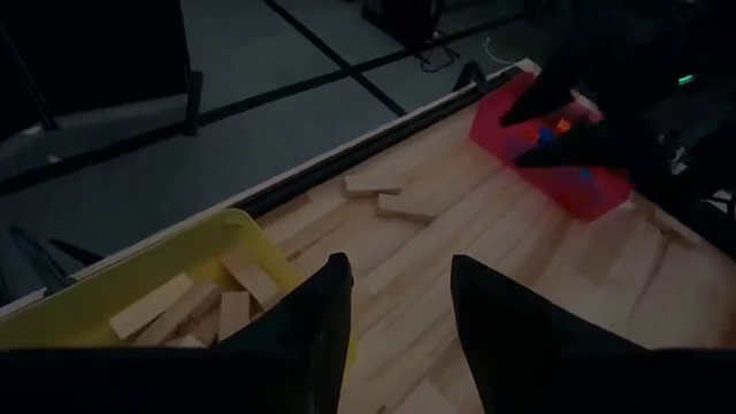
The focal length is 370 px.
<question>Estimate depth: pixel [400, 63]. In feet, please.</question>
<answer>7.7</answer>
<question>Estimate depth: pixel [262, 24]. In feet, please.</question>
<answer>7.3</answer>
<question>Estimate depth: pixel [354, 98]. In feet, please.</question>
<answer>6.6</answer>
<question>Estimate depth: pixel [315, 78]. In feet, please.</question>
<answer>6.7</answer>
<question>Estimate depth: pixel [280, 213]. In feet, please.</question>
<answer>1.5</answer>
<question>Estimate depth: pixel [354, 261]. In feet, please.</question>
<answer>1.4</answer>
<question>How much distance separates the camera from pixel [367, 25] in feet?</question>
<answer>8.2</answer>
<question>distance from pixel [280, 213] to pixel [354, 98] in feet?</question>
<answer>5.5</answer>
